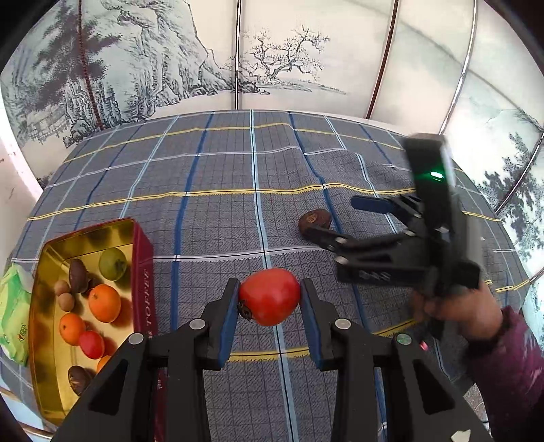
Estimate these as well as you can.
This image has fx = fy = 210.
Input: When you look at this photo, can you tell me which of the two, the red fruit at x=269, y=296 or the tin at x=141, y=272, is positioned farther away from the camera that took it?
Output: The tin
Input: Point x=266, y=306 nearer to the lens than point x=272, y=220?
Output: Yes
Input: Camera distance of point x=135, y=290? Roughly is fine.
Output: 15 cm
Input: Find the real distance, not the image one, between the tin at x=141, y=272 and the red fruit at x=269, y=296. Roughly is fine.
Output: 15 cm
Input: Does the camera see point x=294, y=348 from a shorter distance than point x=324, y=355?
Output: No
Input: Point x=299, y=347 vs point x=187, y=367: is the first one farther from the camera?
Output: Yes
